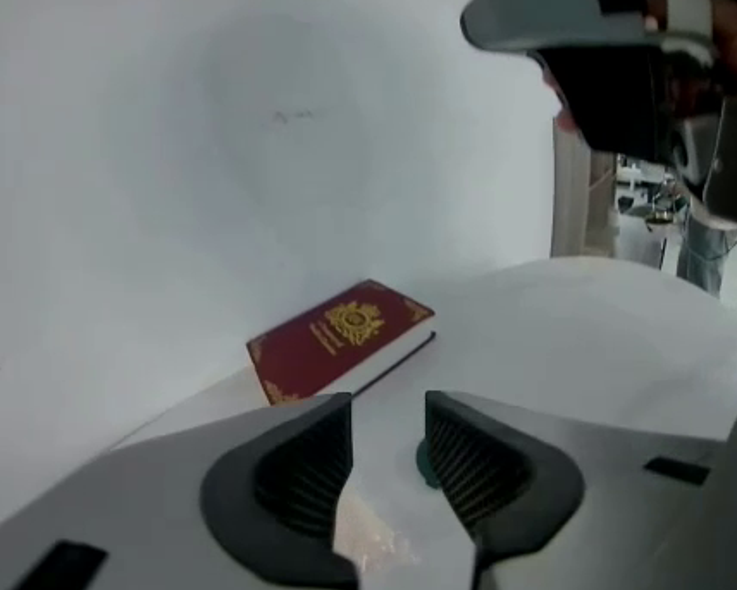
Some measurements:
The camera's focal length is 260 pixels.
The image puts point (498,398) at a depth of 251 mm.
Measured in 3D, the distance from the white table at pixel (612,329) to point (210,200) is 541 mm.
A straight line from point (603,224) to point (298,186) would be 1391 mm long.
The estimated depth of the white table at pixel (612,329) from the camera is 267 mm.
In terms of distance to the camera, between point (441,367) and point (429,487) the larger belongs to point (441,367).
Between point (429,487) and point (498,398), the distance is 115 mm.
